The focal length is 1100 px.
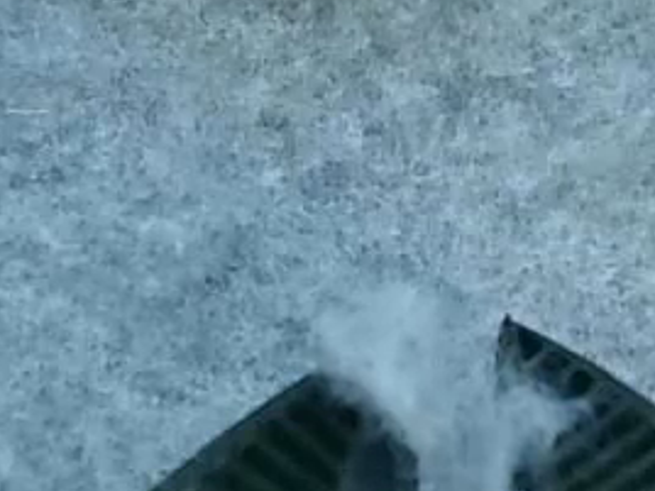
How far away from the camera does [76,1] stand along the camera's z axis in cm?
14.5

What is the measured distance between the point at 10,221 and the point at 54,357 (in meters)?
0.018

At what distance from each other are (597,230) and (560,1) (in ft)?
0.093

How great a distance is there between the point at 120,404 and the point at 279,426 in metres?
0.036

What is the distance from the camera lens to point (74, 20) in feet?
0.477

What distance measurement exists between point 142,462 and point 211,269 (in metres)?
0.025

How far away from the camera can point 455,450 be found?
133 millimetres

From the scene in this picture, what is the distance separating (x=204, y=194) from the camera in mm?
141

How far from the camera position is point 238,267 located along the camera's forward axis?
0.140 m

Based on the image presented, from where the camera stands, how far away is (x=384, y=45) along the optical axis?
5.35 inches

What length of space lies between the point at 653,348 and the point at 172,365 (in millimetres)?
59

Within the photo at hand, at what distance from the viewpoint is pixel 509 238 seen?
132 mm

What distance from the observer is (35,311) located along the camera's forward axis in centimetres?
14.6

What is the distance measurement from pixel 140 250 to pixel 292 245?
20mm

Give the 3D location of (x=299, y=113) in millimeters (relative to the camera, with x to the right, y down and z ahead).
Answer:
(-3, -16, 138)

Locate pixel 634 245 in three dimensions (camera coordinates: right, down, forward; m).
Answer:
(0.036, 0.000, 0.128)

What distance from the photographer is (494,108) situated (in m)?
0.133

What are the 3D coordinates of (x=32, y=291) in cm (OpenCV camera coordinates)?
(-3.7, 0.6, 14.6)
